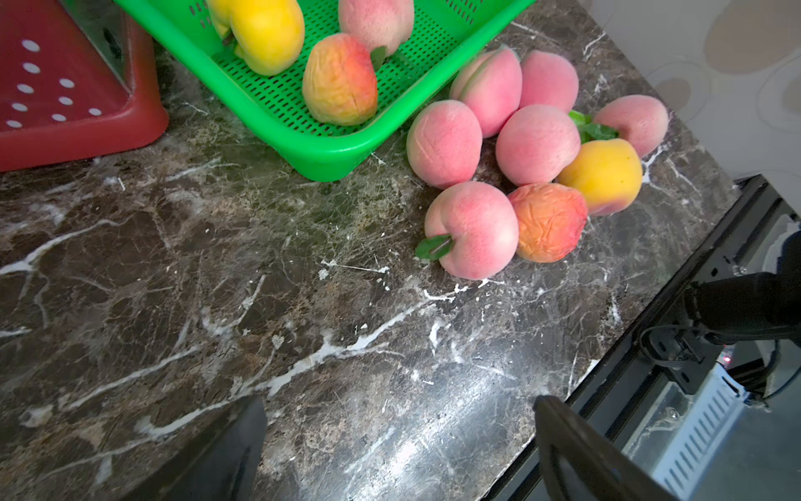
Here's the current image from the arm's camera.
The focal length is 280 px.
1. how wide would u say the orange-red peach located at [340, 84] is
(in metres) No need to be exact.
0.07 metres or so.
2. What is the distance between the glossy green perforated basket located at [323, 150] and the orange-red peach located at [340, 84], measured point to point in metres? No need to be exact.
Just about 0.10 metres.
